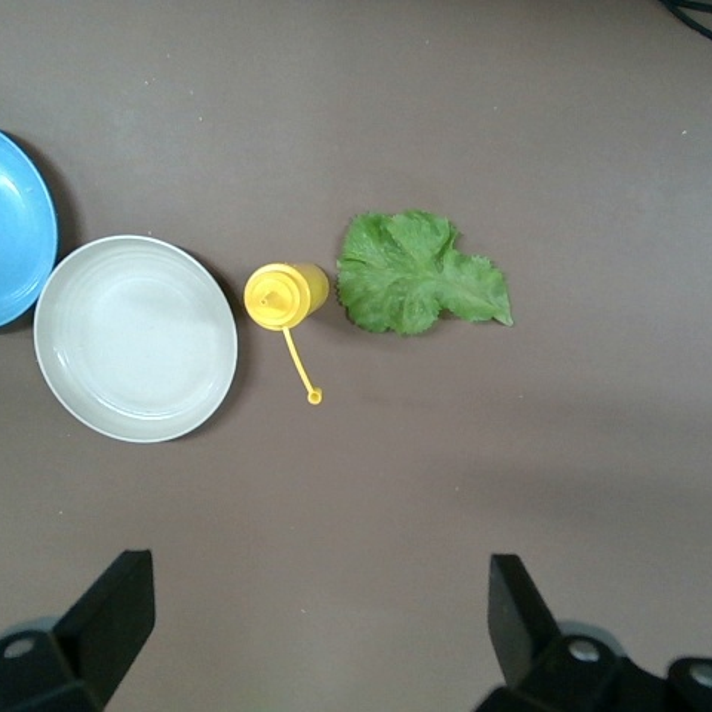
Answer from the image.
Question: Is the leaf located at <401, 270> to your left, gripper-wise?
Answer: Nope.

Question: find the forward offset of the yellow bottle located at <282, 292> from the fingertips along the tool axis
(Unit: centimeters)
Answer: About 23.8 cm.

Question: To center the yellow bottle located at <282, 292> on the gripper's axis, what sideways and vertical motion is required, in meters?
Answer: Left 0.042 m / up 0.077 m.

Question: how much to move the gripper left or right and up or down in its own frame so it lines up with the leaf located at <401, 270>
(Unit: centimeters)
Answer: Right 4.8 cm / up 9.7 cm.

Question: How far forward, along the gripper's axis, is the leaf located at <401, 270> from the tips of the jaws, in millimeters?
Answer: About 369 mm.

